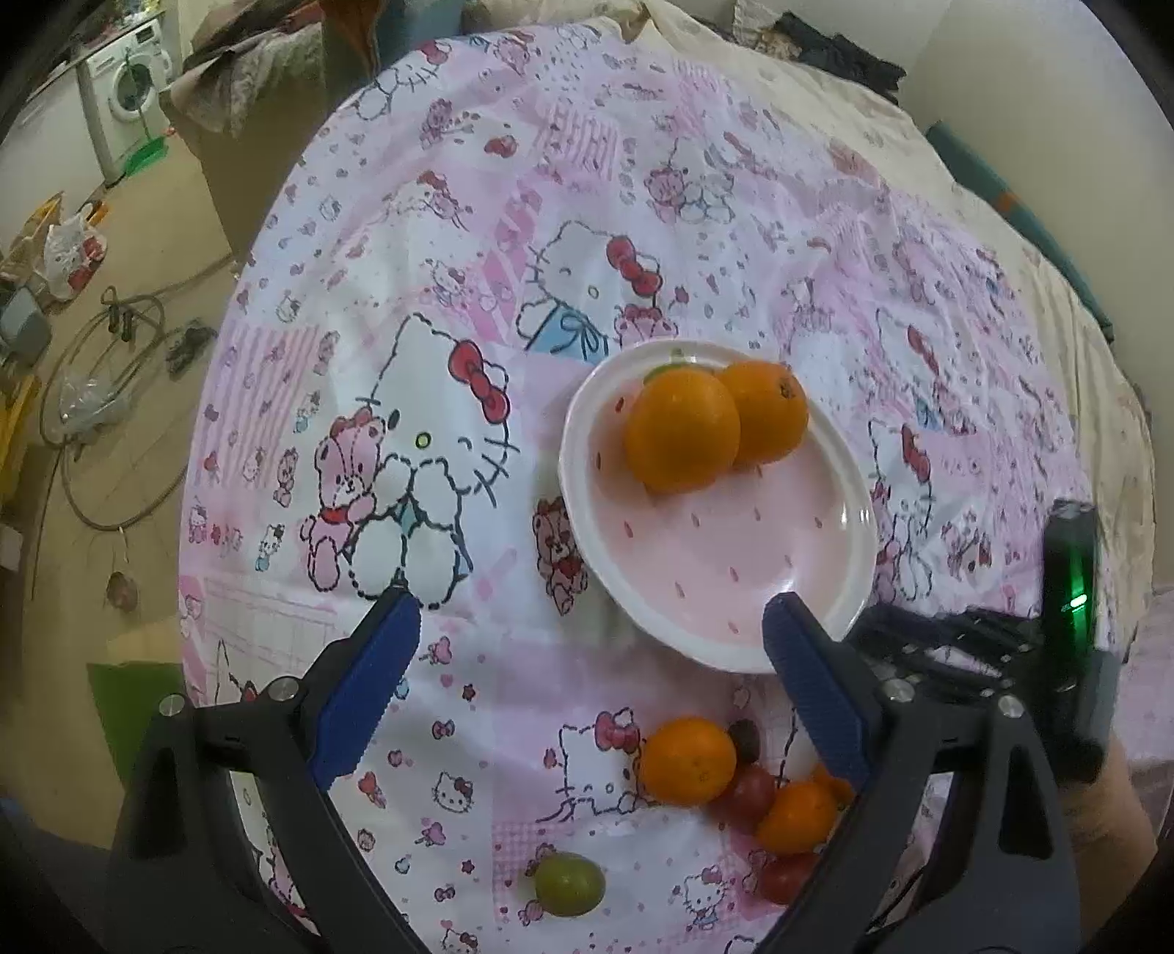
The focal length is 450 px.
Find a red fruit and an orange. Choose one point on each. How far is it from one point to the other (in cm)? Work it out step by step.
Red fruit: at (748, 796), depth: about 16.3 cm
Orange: at (682, 422), depth: about 20.0 cm
Gap in the image plane: about 17.8 cm
Depth gap = 20.0 - 16.3 = 3.7 cm
Distance = sqrt(gap in the image plane^2 + depth gap^2) = sqrt(17.8^2 + 3.7^2) = 18.2 cm
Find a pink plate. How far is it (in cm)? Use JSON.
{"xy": [695, 568], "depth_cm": 22.6}
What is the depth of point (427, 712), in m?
0.150
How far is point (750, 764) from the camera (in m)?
0.177
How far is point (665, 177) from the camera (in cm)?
36.0
